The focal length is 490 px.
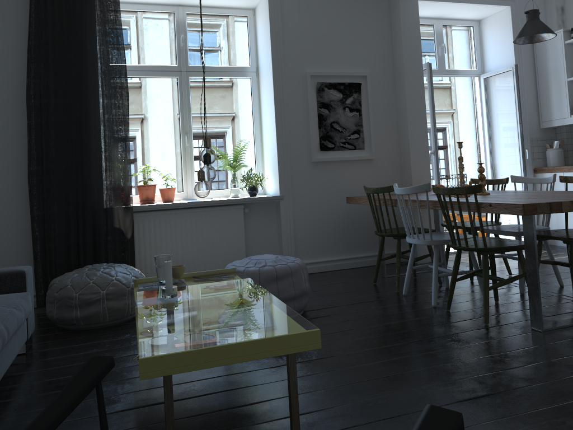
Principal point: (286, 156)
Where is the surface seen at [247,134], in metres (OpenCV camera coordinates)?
(-0.41, -0.23, 5.16)

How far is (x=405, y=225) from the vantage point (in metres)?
3.59

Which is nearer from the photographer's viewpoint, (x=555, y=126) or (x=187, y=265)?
(x=187, y=265)

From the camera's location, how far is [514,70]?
18.2 feet

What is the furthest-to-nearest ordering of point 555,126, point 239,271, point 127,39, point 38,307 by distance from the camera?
point 239,271
point 555,126
point 127,39
point 38,307

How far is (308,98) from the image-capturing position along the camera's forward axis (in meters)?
4.85

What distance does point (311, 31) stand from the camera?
4925mm

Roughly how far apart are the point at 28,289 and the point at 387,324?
2.16 meters

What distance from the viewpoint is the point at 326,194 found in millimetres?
4868

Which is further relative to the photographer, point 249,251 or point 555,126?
point 555,126

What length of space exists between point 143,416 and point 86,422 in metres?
0.22

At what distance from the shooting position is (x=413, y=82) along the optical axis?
502cm

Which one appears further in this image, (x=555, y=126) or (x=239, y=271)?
(x=239, y=271)

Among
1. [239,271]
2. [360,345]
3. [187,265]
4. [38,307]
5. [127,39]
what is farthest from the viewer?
[239,271]

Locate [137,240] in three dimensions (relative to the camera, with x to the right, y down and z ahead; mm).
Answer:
(-1303, 739, 4322)

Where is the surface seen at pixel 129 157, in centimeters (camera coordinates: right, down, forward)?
(-134, 1, 422)

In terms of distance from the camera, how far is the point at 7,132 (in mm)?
4039

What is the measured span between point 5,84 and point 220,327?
18.4 ft

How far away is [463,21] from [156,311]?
6527 millimetres

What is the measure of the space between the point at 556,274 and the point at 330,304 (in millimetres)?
1722

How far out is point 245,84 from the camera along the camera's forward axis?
5.19 metres

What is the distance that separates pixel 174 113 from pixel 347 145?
1.76 m

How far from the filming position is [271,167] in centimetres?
491
